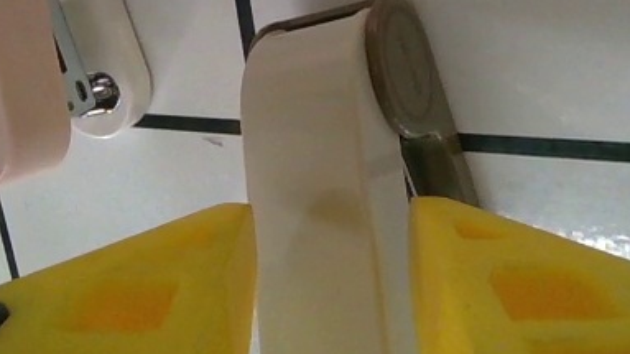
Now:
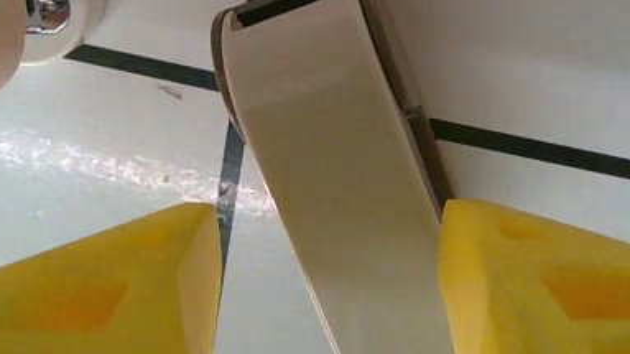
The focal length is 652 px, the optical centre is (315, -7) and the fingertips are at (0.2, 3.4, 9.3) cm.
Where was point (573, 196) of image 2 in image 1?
[585, 188]
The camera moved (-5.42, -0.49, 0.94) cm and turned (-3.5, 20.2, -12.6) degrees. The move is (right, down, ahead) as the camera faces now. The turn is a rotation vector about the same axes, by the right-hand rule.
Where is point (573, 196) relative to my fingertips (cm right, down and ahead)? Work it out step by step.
Match in image 1: (585, 188)
Lens distortion: small
Without the rotation = (585, 188) rotated by (3.5, -20.2, 12.6) degrees = (301, 160)
Parallax in x = 301 - 573 = -272 px
Pixels from centre = 301 - 315 = -14 px
Depth = (focal length * move right - pixels from centre * move ahead) / parallax = (652 * (-5.42) - (-14) * 0.94) / (-272) = (-3533.84 - (-13.16)) / (-272) = -3520.68 / (-272) = 12.9 cm
Right of the camera = (x - centre x) * depth / focal length = (573 - 315) * 12.9 / 652 = 5.1 cm
Down from the camera = (y - centre y) * depth / focal length = (196 - (-7)) * 12.9 / 652 = 4.0 cm
From the fingertips = (right, down, depth) - fingertips = (5.1, 4.0, 12.9) - (0.2, 3.4, 9.3) = (4.9, 0.6, 3.6) cm
Is that point where the fingertips would close? no
